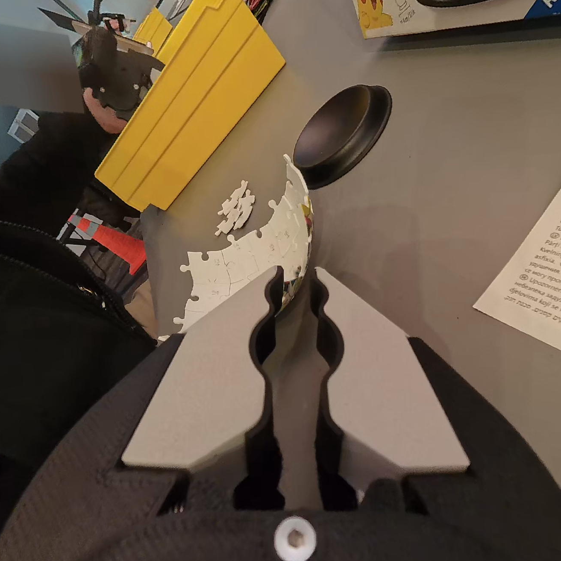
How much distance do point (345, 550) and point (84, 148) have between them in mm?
592

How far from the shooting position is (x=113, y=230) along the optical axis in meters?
2.98

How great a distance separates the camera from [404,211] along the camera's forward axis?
190 millimetres

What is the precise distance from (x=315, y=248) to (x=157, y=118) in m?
0.33

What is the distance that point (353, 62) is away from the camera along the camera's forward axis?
0.32 m

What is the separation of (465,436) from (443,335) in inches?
3.28

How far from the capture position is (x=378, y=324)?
9.8 cm

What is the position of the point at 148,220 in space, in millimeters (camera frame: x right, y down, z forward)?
(-216, -98, 591)

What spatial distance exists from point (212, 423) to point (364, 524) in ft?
0.11

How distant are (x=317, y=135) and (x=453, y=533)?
0.27 m

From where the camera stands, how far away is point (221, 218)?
0.37m

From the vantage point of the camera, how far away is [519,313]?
12.5 centimetres

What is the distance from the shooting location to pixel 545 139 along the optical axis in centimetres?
15.0

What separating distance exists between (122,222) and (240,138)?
1.90 metres

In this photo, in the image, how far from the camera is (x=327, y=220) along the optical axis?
0.24 m

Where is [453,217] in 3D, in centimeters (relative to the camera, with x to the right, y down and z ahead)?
(8.4, -3.0, 16.6)

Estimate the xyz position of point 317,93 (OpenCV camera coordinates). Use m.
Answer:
(0.037, -0.178, 0.341)

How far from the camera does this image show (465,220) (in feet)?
0.53
